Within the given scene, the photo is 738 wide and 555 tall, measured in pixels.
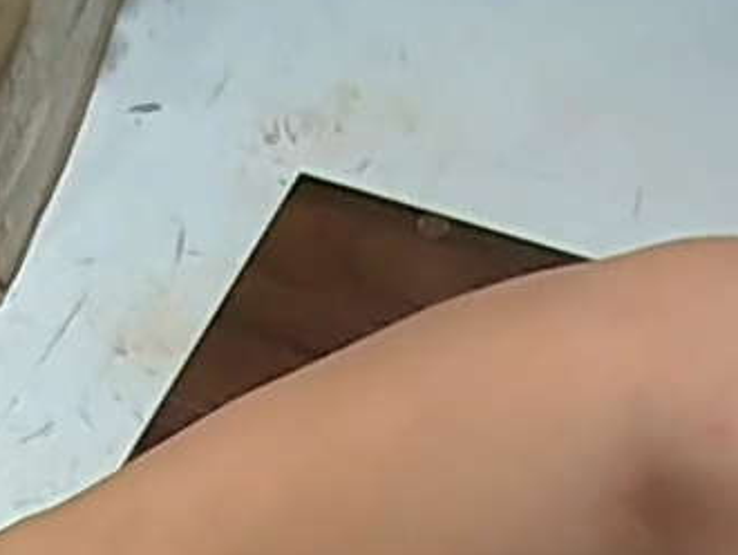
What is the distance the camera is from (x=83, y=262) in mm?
576

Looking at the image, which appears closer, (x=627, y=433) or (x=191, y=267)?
(x=627, y=433)

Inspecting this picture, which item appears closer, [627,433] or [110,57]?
[627,433]

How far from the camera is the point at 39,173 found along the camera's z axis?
22.29 inches

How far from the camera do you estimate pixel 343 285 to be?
51.8 cm

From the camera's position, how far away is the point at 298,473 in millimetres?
319

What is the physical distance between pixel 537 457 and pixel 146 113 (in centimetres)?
39.0

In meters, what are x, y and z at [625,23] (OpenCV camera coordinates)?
(0.130, -0.129, 0.694)

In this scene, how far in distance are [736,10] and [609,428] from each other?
46.9 cm

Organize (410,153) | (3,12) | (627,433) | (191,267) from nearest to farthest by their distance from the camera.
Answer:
1. (627,433)
2. (3,12)
3. (191,267)
4. (410,153)

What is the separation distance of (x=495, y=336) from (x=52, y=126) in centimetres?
32.6

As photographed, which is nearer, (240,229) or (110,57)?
(240,229)

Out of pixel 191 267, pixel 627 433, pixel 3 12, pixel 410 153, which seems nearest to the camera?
pixel 627 433

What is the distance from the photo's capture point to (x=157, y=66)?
26.20 inches

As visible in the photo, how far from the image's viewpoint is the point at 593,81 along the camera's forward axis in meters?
0.662

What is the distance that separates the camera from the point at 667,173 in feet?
2.049

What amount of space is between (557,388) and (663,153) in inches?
14.25

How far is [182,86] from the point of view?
655 millimetres

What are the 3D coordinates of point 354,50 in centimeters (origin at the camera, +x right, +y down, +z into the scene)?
(-0.7, -11.5, 69.1)

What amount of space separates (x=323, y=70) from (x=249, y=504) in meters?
0.383

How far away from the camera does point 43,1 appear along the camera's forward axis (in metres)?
0.554

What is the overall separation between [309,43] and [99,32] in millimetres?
106

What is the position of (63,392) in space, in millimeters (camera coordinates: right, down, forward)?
(-121, 45, 530)
